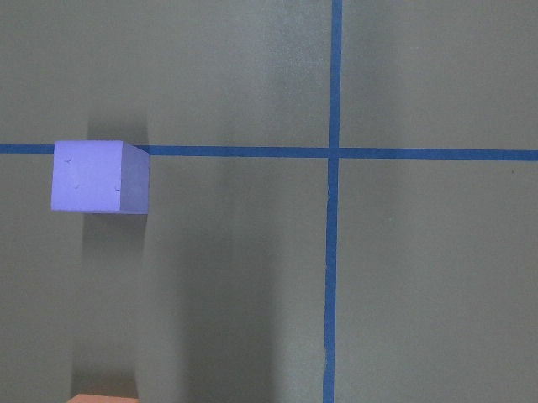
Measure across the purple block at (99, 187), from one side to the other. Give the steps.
Physical size ≈ 6.1 cm
Opposite edges: (99, 213), (101, 141)
Size in pixels = √((101 − 99)² + (213 − 141)²) = 72 px
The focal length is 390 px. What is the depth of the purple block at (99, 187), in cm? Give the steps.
Depth = focal length × physical size / size in pixels = 390 × 6.1 / 72 = 33.0 cm
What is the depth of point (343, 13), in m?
0.384
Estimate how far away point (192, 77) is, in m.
0.391
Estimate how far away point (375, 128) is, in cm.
37.3
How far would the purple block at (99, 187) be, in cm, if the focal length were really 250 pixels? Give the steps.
Depth = focal length × physical size / size in pixels = 250 × 6.1 / 72 = 21.2 cm
